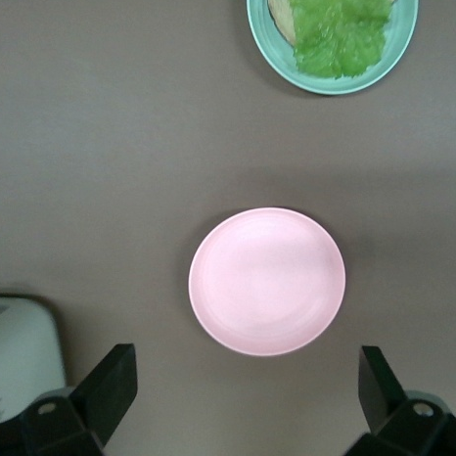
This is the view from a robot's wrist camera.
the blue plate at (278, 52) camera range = 44.5 centimetres
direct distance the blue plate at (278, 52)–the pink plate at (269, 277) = 27.9 centimetres
